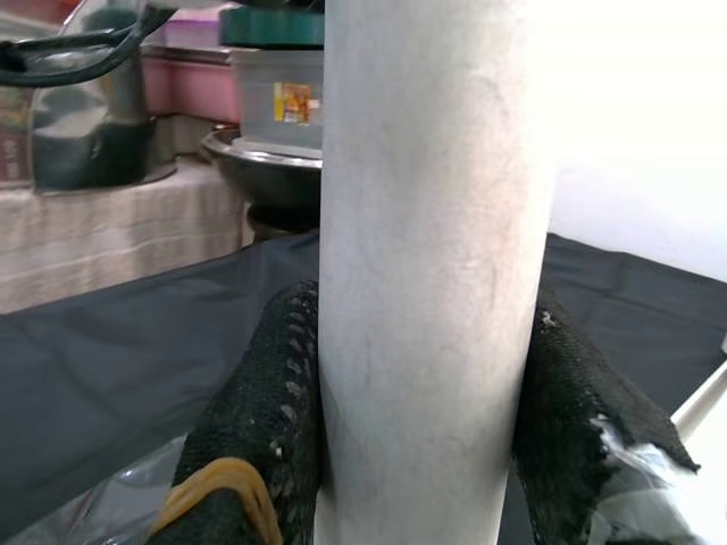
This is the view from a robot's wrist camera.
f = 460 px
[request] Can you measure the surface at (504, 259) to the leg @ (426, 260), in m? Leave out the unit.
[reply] 0.011
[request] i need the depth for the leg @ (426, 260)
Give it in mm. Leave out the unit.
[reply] 57
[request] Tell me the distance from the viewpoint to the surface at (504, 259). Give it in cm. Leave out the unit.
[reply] 5.9
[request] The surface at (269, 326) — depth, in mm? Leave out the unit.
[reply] 72
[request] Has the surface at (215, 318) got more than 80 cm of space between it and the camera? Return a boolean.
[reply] false
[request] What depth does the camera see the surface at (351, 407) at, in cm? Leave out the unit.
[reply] 6.6
